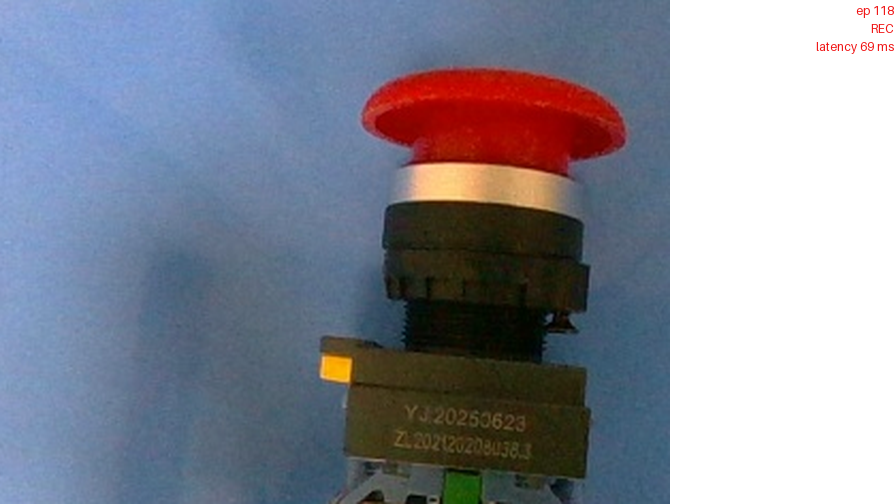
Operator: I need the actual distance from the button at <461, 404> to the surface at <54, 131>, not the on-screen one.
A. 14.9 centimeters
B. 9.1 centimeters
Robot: B. 9.1 centimeters
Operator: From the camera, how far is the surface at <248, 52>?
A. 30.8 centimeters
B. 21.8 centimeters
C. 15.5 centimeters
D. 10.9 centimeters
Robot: C. 15.5 centimeters
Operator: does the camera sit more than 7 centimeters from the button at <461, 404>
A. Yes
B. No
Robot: A. Yes
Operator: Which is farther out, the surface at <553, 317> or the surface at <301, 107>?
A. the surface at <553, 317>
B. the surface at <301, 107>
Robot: B. the surface at <301, 107>
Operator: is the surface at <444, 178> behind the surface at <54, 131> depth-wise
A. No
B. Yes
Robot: A. No
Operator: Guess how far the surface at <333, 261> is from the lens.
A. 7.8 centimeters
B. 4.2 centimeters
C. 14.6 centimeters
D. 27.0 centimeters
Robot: C. 14.6 centimeters
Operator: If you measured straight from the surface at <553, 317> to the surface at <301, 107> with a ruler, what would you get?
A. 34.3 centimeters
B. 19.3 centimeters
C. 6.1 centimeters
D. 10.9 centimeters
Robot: C. 6.1 centimeters
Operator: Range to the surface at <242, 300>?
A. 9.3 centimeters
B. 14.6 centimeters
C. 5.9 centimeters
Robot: B. 14.6 centimeters
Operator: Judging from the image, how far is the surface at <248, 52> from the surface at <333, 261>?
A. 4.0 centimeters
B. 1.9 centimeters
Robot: A. 4.0 centimeters
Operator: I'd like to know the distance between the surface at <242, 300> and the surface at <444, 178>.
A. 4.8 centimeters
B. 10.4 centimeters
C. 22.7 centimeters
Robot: A. 4.8 centimeters
